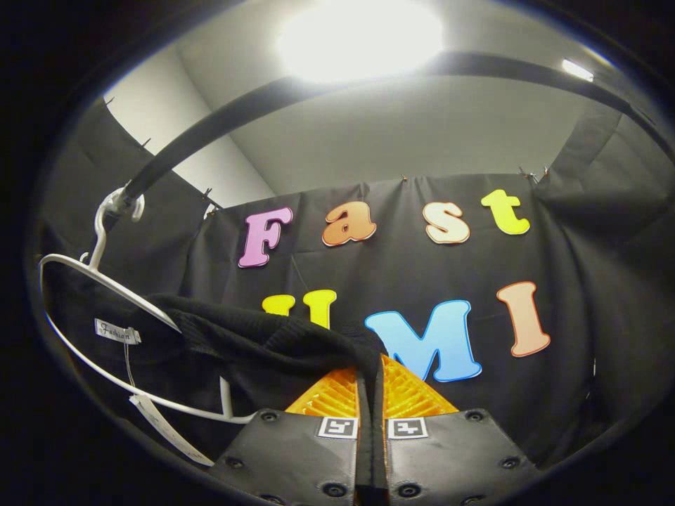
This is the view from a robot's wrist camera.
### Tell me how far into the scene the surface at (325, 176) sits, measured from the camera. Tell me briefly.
The surface at (325, 176) lies at roughly 265.9cm from the camera.

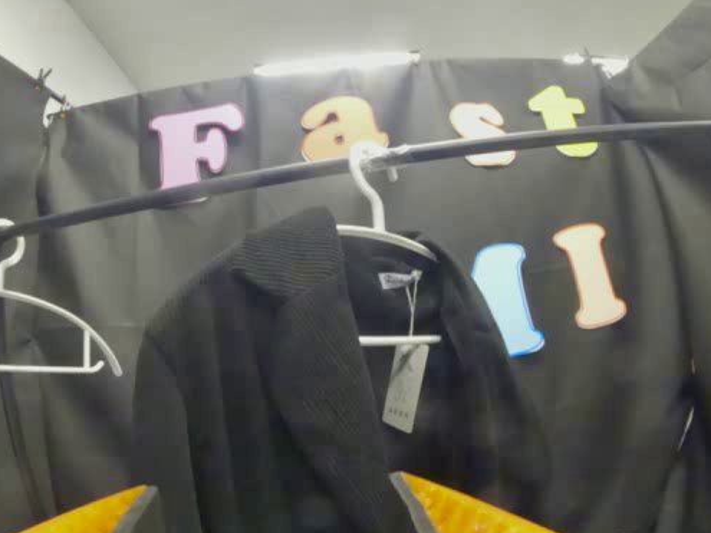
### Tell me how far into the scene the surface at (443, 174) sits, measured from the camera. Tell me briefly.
The surface at (443, 174) lies at roughly 111.8cm from the camera.

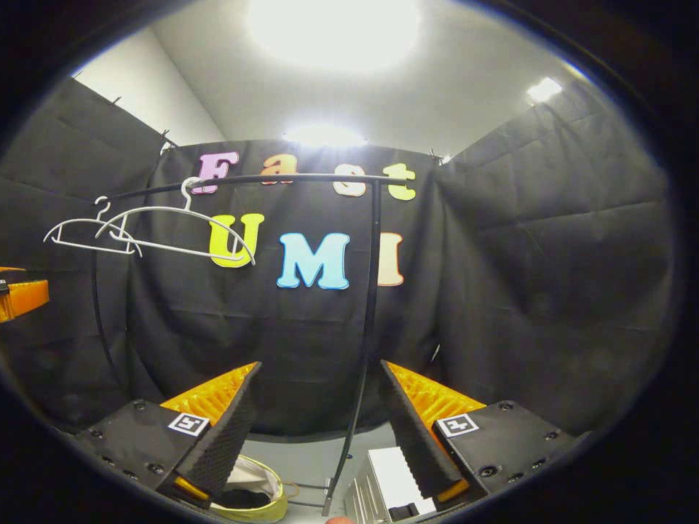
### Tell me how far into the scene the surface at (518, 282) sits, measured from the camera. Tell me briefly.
The surface at (518, 282) lies at roughly 68.2cm from the camera.

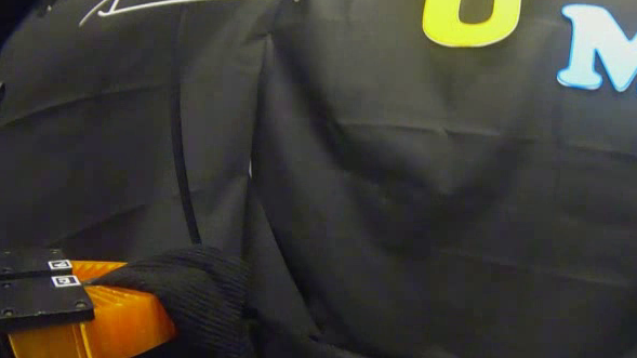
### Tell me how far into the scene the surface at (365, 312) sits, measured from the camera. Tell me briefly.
The surface at (365, 312) lies at roughly 94.6cm from the camera.

